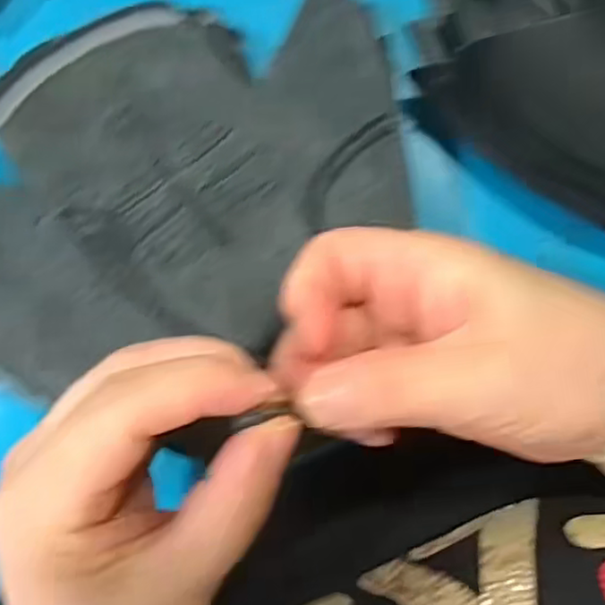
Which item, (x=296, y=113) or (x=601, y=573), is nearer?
(x=601, y=573)

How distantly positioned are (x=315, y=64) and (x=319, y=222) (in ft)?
0.212

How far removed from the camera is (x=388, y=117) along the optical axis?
0.848ft

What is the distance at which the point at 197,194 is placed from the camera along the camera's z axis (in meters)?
0.253

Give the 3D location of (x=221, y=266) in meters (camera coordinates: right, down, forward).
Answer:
(-0.033, -0.015, 0.254)

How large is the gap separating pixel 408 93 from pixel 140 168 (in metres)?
0.124

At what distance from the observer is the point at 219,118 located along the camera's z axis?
0.256m

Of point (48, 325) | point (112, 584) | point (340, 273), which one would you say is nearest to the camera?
point (112, 584)

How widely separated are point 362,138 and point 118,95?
0.323 ft

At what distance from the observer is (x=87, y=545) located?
0.561ft

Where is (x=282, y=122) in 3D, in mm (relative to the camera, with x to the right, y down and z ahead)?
(-9, -73, 257)

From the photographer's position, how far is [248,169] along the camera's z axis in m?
0.255

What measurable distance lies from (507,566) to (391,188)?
0.144 m

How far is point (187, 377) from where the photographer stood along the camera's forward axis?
0.576 feet

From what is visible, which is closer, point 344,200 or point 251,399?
point 251,399

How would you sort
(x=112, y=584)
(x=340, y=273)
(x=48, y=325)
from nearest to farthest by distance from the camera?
(x=112, y=584), (x=340, y=273), (x=48, y=325)

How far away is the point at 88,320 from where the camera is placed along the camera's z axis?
244mm

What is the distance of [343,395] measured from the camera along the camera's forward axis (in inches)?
7.45

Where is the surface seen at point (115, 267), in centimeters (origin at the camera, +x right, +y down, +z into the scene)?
(-7.3, -1.4, 24.8)

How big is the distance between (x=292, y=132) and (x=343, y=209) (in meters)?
0.037

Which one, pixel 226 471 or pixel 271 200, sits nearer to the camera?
pixel 226 471

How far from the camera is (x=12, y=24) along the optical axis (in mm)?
286

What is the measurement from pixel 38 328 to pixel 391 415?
13.9 cm
